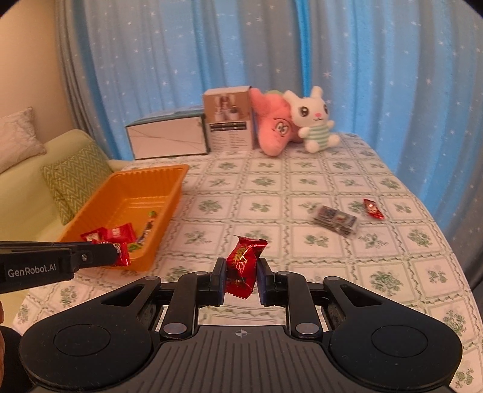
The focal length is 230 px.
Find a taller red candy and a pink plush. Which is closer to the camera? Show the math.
Taller red candy: pixel (242, 259), depth ≈ 13.7 cm
Pink plush: pixel (277, 128), depth ≈ 61.0 cm
Comparison: 13.7 < 61.0
Closer to the camera: taller red candy
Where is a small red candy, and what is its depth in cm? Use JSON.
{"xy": [371, 208], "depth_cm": 37.5}
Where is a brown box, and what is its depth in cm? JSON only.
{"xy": [228, 113], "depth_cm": 60.8}
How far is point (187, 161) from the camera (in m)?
0.647
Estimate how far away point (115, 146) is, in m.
1.334
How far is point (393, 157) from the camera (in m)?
0.765
